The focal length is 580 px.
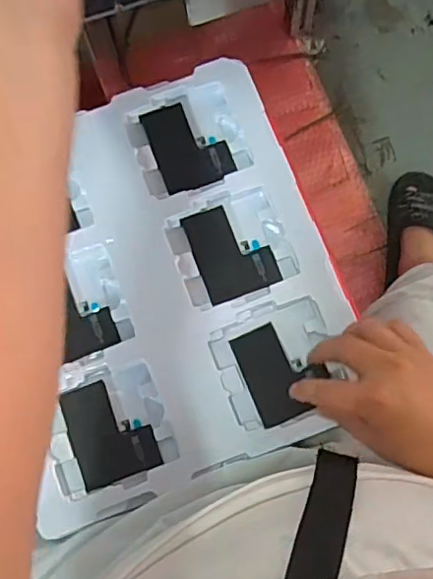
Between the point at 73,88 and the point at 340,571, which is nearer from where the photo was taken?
the point at 73,88

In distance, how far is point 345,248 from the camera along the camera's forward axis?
1002 mm

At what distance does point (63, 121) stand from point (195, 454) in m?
0.285

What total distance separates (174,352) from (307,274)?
4.82 inches

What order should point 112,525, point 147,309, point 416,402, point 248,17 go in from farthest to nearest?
point 248,17
point 147,309
point 112,525
point 416,402

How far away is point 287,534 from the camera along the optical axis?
27.9cm

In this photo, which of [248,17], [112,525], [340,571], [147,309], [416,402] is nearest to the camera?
[340,571]

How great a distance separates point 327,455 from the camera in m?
0.350

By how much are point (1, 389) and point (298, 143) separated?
3.039 ft

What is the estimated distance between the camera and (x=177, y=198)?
0.479 m

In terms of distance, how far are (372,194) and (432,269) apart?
30.1 cm

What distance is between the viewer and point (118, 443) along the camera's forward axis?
0.440 m

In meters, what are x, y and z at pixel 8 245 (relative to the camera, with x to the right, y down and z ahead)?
(-0.068, -0.014, 0.191)

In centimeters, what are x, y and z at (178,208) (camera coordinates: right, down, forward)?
(-3.1, -6.6, 47.7)

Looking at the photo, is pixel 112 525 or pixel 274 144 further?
pixel 274 144

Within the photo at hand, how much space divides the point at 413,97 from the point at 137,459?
3.025 ft

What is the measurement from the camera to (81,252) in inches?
18.57

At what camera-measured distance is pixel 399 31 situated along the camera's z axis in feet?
3.677

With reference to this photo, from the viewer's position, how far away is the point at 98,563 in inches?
14.65

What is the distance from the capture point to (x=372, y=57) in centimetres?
111.3

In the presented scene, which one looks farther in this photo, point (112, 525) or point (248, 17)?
point (248, 17)

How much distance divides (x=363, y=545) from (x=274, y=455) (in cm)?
15.0

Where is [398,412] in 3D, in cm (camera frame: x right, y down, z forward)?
(11.0, 7.4, 34.0)
